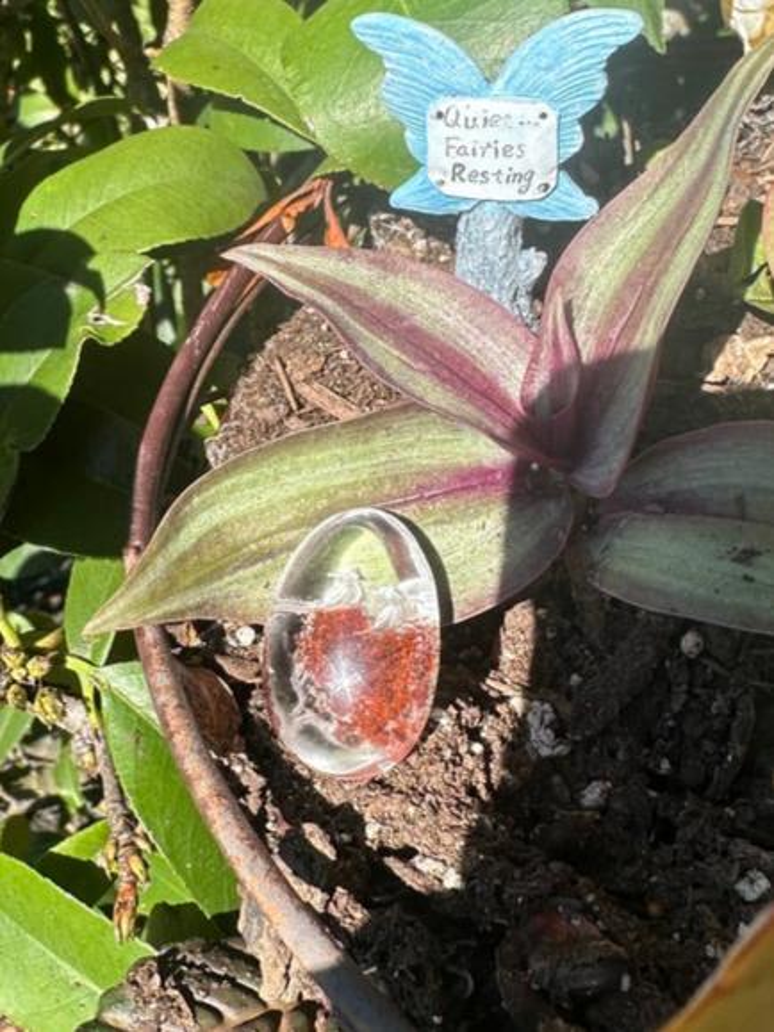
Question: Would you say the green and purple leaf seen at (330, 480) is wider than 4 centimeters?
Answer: no

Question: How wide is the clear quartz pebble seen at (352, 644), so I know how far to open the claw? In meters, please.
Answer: Looks like 0.030 meters.

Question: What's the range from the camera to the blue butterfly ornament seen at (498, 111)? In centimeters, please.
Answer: The blue butterfly ornament seen at (498, 111) sits about 36.8 centimeters away.

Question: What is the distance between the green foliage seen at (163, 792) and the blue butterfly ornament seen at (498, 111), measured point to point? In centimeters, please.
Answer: Around 14.1 centimeters.

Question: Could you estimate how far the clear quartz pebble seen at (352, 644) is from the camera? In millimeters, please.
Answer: 371 millimeters or so.

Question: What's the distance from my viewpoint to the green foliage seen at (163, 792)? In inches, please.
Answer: 15.6 inches from the camera.

